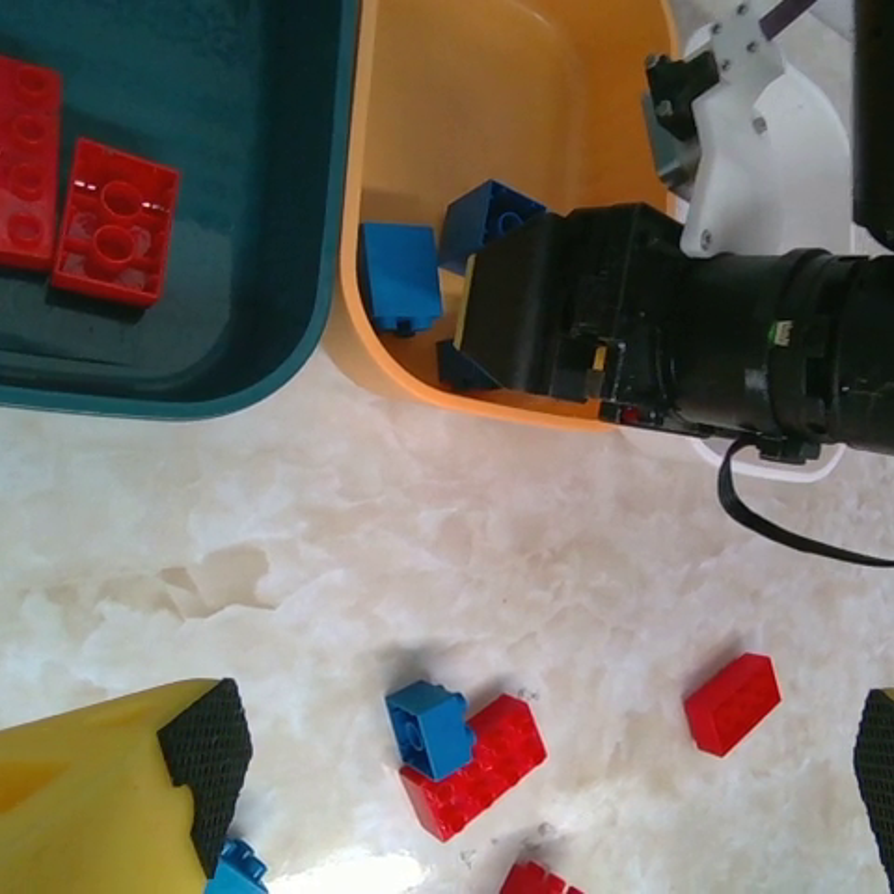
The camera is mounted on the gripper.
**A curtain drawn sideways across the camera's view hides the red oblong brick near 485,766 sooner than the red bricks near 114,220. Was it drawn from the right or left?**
Right

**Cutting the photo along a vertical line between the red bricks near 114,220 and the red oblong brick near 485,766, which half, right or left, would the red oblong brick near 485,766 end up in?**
Right

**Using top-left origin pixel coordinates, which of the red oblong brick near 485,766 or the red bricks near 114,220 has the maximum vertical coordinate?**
The red oblong brick

